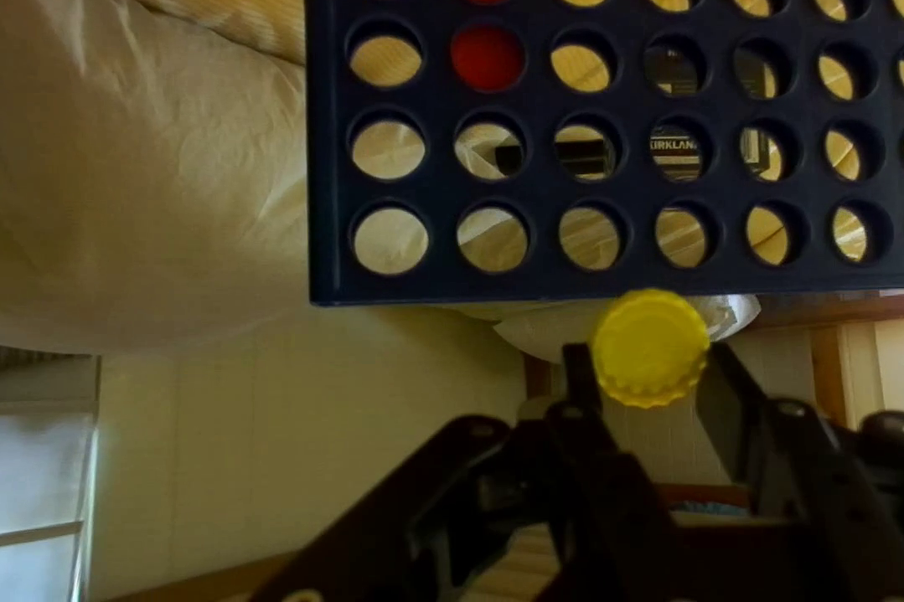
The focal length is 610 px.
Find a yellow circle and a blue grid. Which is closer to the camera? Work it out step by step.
Yellow circle: pixel (651, 349), depth: about 16.5 cm
Blue grid: pixel (636, 150), depth: about 21.6 cm
Comparison: 16.5 < 21.6
Closer: yellow circle
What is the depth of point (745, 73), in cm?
22.9
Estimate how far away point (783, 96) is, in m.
0.224
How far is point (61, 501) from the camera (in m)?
1.099
